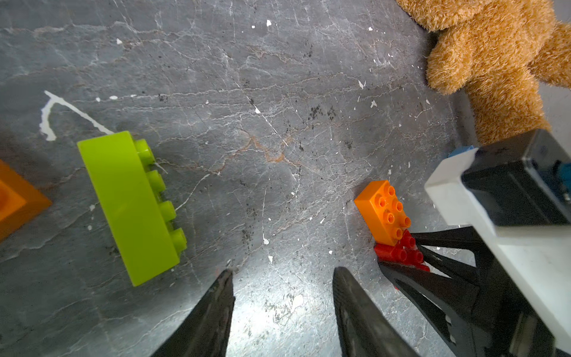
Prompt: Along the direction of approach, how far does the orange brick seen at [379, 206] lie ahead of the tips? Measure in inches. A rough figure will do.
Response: Approx. 3 inches.

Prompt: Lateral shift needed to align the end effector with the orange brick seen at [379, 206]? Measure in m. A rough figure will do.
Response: Roughly 0.08 metres to the right for the orange brick seen at [379, 206].

